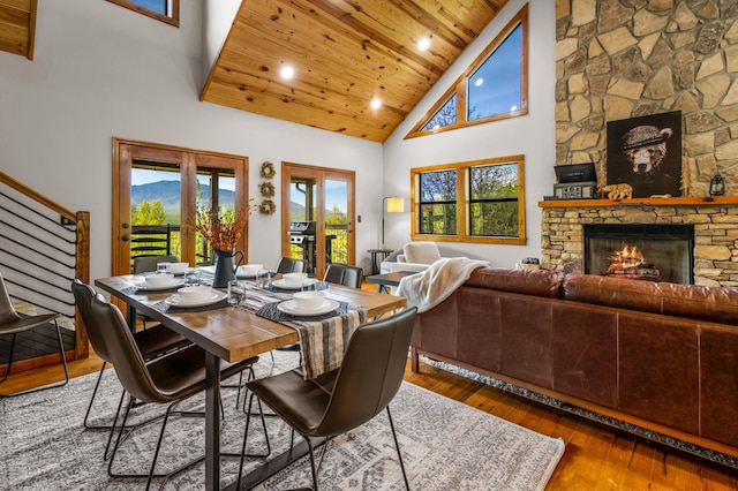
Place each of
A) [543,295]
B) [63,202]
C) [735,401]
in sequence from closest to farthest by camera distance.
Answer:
[735,401] < [543,295] < [63,202]

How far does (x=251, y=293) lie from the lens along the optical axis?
2.01 meters

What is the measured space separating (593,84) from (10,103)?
21.0ft

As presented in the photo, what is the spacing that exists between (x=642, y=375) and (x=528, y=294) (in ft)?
2.09

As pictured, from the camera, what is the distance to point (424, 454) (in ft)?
6.06

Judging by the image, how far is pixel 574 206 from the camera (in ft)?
15.9

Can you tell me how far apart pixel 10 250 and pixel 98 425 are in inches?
95.5

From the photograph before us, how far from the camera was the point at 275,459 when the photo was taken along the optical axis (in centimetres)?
177

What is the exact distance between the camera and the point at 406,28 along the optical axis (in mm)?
5066

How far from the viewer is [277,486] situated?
1627 mm

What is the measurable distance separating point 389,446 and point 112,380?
2.11 m

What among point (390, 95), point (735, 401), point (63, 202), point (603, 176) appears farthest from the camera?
point (390, 95)

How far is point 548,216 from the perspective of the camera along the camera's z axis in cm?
512

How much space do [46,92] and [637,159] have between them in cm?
637

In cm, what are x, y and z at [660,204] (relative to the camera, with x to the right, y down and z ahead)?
(331, -46, 424)

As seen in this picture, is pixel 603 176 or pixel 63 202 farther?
pixel 603 176

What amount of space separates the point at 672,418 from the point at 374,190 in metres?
5.76

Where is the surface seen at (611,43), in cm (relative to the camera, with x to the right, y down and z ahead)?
(306, -255, 470)

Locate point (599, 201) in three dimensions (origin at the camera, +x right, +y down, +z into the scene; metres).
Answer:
(2.79, -0.54, 4.54)

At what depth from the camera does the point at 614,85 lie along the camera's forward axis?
468 cm

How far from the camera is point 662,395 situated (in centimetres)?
175

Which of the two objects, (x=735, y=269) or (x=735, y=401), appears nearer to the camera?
(x=735, y=401)
